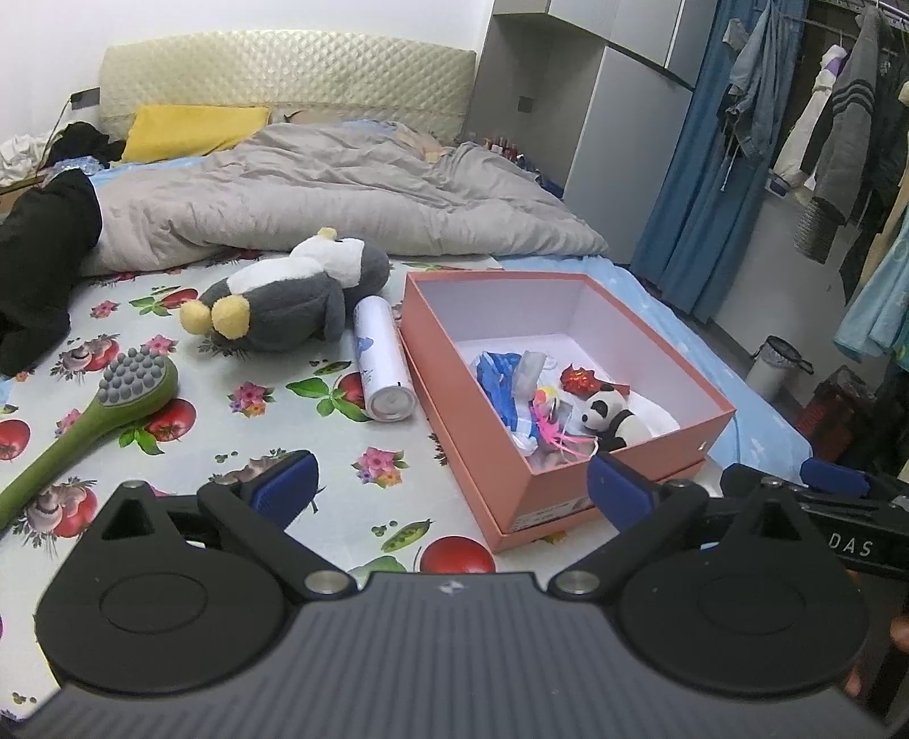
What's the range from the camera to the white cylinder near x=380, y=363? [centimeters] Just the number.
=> 49.6
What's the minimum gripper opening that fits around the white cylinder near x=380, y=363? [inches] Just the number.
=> 2.3
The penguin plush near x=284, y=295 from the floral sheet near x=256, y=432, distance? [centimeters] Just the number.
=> 16.2
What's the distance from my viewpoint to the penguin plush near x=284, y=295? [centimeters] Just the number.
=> 46.9
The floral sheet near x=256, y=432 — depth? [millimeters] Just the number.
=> 440
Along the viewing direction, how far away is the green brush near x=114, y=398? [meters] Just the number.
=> 0.368
